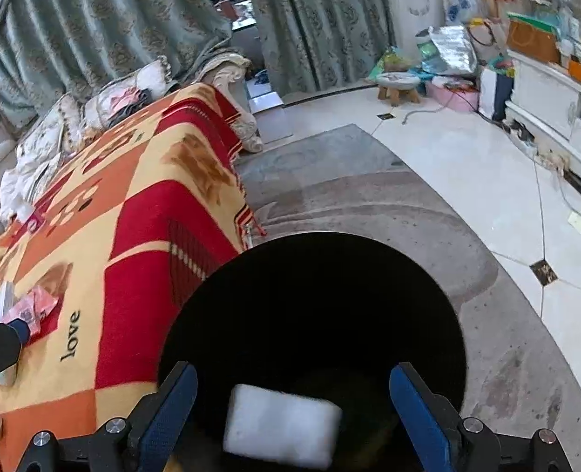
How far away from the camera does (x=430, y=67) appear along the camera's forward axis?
146.9 centimetres

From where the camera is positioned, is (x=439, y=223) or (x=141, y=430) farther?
(x=439, y=223)

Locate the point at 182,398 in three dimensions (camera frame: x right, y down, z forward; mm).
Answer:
(-39, 55, 84)

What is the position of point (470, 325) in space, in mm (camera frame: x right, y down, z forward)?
(451, 200, 588)

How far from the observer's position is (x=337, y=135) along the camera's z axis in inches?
54.37

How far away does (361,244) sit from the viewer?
8.52 inches

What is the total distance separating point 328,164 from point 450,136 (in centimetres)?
64.0

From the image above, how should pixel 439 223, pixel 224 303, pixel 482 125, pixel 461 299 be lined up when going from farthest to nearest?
pixel 482 125 → pixel 439 223 → pixel 461 299 → pixel 224 303

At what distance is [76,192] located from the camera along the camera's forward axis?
0.521m

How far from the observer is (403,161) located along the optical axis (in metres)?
1.109

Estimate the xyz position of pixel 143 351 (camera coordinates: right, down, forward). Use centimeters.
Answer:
(-10.9, 8.0, 17.8)

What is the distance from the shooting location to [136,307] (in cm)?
20.9

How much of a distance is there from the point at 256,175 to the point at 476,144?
3.432 ft

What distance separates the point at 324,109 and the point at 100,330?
5.797 ft

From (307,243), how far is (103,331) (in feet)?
0.633

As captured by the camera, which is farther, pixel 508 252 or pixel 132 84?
pixel 132 84

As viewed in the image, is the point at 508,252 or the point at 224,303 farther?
the point at 508,252

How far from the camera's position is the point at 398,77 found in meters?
1.473

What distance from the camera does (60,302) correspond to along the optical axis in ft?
0.835

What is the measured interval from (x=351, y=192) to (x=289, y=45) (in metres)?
1.482

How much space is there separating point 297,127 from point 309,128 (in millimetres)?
85

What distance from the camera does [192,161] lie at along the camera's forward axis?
452 mm

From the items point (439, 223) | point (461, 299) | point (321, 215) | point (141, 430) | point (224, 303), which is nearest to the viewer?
point (141, 430)
